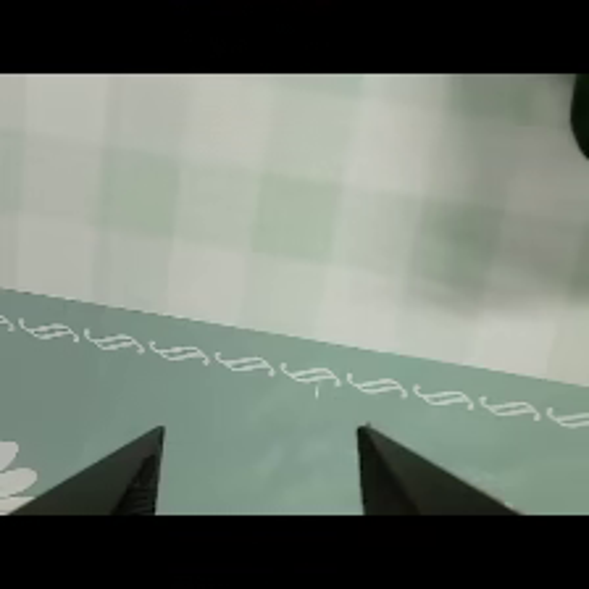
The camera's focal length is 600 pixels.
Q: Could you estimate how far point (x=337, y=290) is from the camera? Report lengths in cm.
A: It's 32.2 cm away.
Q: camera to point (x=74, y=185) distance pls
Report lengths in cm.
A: Its depth is about 31.3 cm.
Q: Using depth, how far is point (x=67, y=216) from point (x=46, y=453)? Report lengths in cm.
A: Just about 14.0 cm.
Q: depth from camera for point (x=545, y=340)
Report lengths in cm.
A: I'd say 32.4 cm.
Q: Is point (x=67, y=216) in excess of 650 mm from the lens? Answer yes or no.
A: No.
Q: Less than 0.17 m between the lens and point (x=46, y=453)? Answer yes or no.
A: No.
